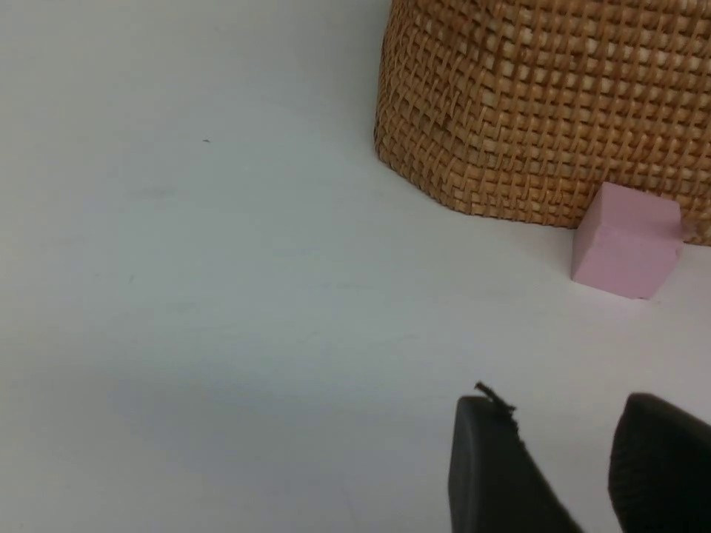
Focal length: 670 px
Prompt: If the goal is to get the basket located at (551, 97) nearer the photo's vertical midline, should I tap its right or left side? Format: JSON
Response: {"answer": "right"}

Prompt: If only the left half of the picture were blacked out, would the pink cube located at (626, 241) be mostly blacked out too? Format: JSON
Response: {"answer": "no"}

